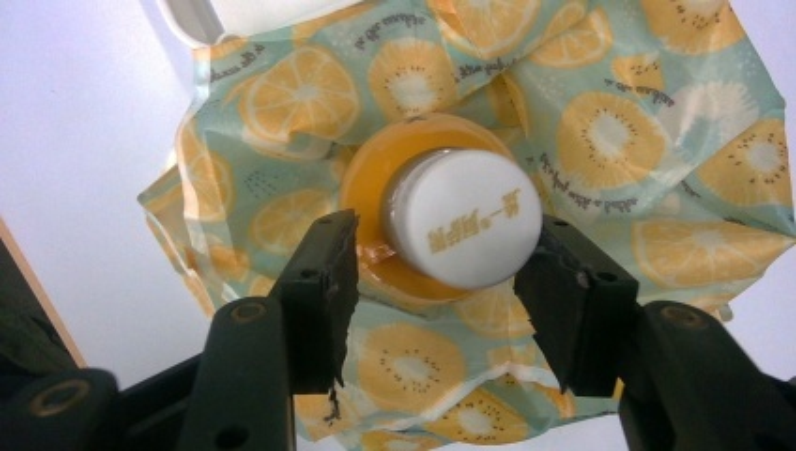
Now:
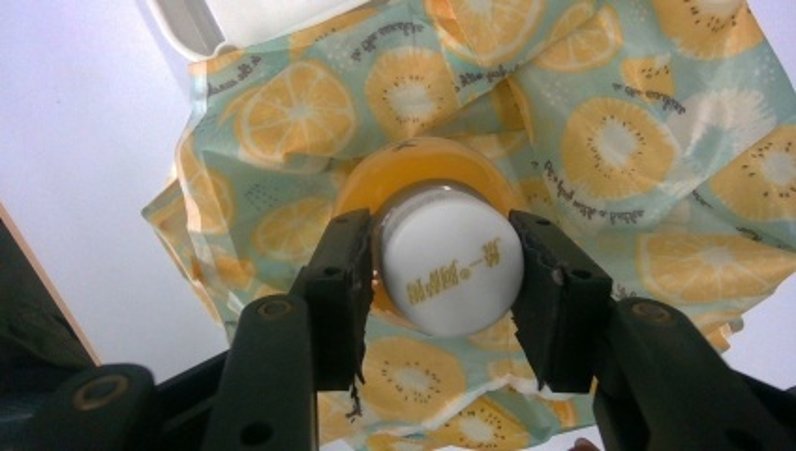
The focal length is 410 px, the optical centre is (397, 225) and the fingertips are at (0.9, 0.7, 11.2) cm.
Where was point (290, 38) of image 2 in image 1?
[293, 29]
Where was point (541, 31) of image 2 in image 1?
[537, 26]
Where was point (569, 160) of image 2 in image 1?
[564, 152]
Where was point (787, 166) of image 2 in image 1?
[771, 155]
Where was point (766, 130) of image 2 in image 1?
[750, 121]
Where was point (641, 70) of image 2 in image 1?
[631, 67]
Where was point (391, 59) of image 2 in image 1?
[393, 49]
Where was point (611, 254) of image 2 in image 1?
[607, 240]
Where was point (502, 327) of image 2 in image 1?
[501, 315]
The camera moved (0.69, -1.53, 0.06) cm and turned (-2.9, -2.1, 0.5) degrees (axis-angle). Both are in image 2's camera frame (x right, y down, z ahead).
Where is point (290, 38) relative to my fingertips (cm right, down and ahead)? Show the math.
In image 1: (293, 29)
Lens distortion: small
Corrected for the turn = (293, 29) rotated by (2.9, 2.1, -0.5) degrees = (305, 6)
Parallax in y = 6 - 38 = -32 px
Pixels from centre = 6 - 225 = -219 px
Depth = (focal length * move down - pixels from centre * move ahead) / parallax = (410 * (-1.53) - (-219) * 0.06) / (-32) = (-627.3 - (-13.14)) / (-32) = -614.16 / (-32) = 19.2 cm
Right of the camera = (x - centre x) * depth / focal length = (290 - 397) * 19.2 / 410 = -5.0 cm
Down from the camera = (y - centre y) * depth / focal length = (38 - 225) * 19.2 / 410 = -8.8 cm
From the fingertips = (right, down, depth) - fingertips = (-5.0, -8.8, 19.2) - (0.9, 0.7, 11.2) = (-5.9, -9.5, 8.0) cm
Between the fingers? no
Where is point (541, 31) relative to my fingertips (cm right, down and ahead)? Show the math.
In image 1: (537, 26)
Lens distortion: small
Corrected for the turn = (537, 26) rotated by (2.9, 2.1, -0.5) degrees = (556, -5)
Parallax in y = -5 - 31 = -36 px
Pixels from centre = -5 - 225 = -230 px
Depth = (focal length * move down - pixels from centre * move ahead) / parallax = (410 * (-1.53) - (-230) * 0.06) / (-36) = (-627.3 - (-13.8)) / (-36) = -613.5 / (-36) = 17.0 cm
Right of the camera = (x - centre x) * depth / focal length = (541 - 397) * 17.0 / 410 = 6.0 cm
Down from the camera = (y - centre y) * depth / focal length = (31 - 225) * 17.0 / 410 = -8.0 cm
From the fingertips = (right, down, depth) - fingertips = (6.0, -8.0, 17.0) - (0.9, 0.7, 11.2) = (5.1, -8.7, 5.8) cm
Between the fingers? no
